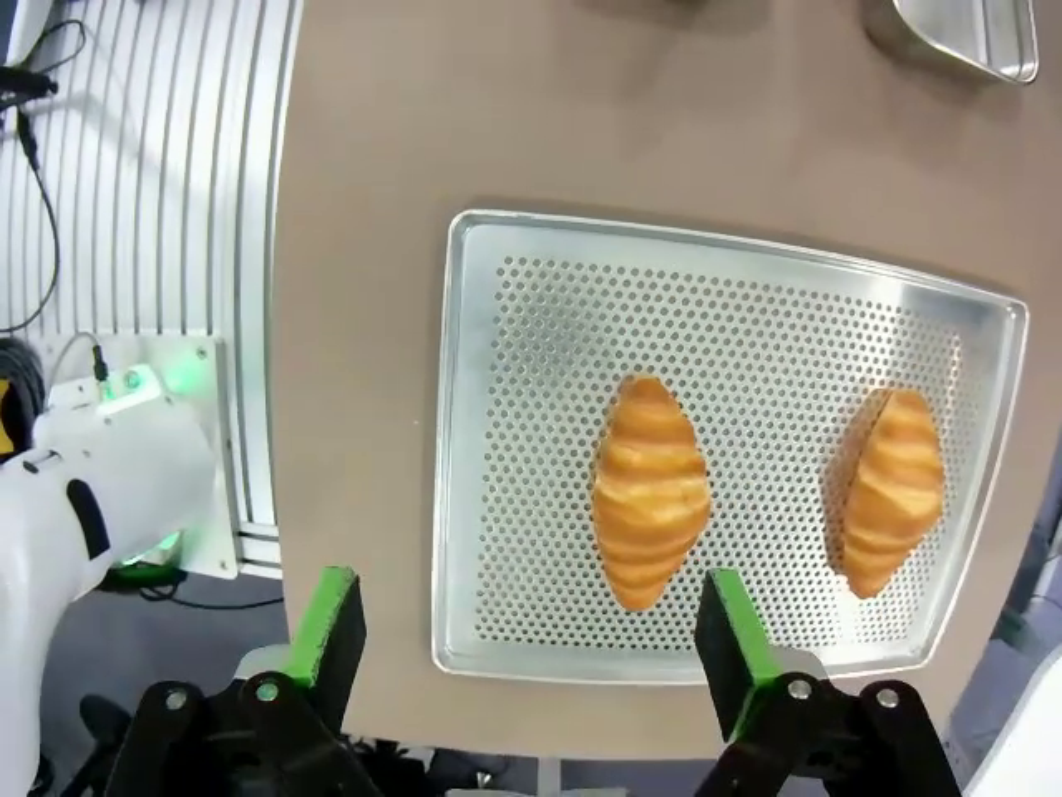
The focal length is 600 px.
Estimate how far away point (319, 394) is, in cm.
36.0
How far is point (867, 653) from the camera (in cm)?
40.3
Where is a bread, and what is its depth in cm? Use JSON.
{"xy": [651, 482], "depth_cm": 32.4}
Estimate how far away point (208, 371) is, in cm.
48.8
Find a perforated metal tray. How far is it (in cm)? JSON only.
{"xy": [772, 339], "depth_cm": 34.5}
